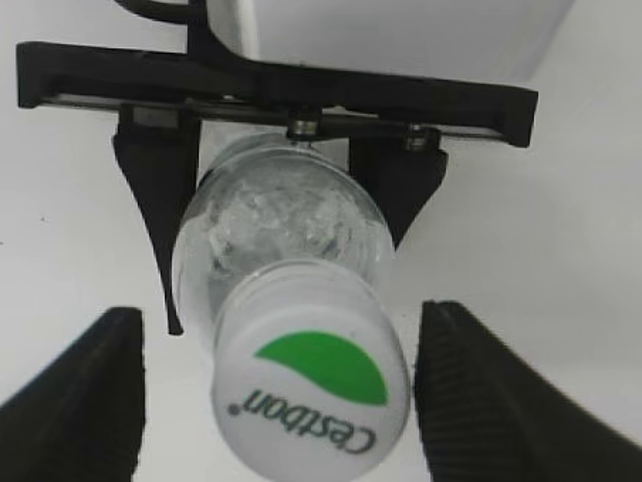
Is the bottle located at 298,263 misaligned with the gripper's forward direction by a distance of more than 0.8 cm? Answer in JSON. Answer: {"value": true}
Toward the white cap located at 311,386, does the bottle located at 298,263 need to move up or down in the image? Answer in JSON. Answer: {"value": "down"}
